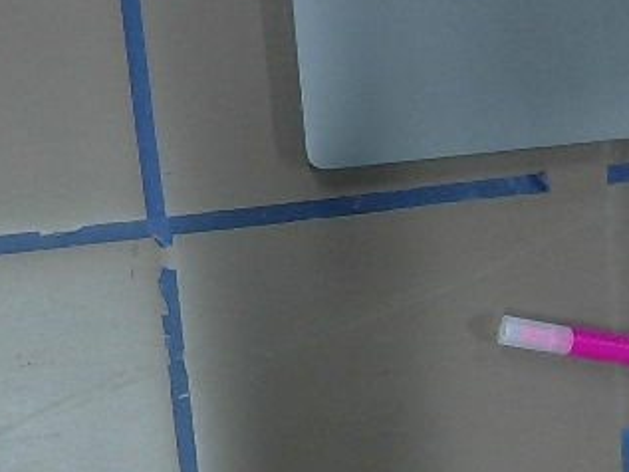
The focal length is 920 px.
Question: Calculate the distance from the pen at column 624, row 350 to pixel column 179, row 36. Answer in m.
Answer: Roughly 0.286 m

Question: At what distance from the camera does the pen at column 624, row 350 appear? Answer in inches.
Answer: Roughly 19.8 in

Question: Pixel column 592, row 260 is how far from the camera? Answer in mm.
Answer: Roughly 508 mm

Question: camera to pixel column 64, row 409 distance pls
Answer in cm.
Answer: Roughly 48.2 cm

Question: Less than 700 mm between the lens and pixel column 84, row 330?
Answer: Yep

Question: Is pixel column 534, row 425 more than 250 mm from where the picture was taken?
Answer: Yep

